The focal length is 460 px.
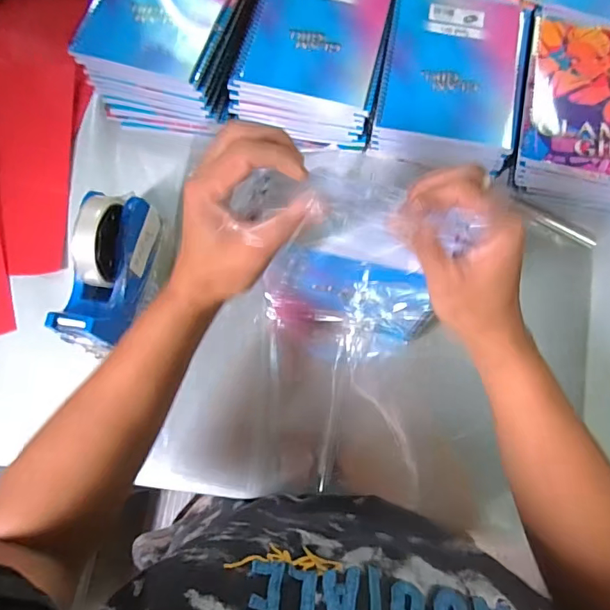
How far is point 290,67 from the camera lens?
51.6 centimetres

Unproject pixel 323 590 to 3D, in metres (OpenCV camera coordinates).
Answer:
(0.010, 0.139, 0.225)

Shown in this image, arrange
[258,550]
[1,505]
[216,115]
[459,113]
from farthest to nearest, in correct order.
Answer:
[216,115], [459,113], [1,505], [258,550]

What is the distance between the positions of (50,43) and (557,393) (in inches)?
27.97

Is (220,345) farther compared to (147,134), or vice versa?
(147,134)

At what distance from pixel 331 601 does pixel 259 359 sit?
297 mm

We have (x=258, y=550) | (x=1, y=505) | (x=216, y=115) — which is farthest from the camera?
(x=216, y=115)

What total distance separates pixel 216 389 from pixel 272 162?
0.287m

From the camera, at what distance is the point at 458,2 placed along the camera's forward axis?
53.5 cm

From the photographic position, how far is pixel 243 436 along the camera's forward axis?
477mm

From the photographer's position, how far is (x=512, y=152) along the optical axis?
490 millimetres

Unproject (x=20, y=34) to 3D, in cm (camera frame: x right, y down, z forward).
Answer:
(-37.1, -35.3, 61.0)

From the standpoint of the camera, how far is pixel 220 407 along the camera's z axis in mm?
484

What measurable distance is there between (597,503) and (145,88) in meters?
0.586

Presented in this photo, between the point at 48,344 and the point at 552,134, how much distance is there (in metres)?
0.586

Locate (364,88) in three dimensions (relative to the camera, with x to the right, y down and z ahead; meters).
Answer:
(0.067, -0.241, 0.509)

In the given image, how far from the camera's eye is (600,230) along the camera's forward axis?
0.525m

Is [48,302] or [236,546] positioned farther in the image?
[48,302]

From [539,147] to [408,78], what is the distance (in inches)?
6.33

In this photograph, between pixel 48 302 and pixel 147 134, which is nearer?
pixel 48 302

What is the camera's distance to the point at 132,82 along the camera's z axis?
0.543 meters

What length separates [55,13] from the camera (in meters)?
0.627

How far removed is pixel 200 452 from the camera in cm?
47.4
